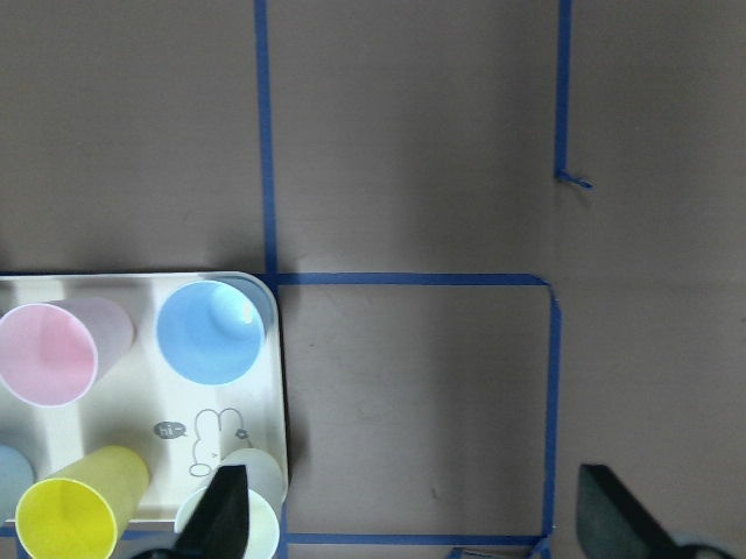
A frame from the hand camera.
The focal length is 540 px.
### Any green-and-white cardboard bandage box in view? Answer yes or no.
no

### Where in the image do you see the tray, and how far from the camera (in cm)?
[199, 430], 47.7 centimeters

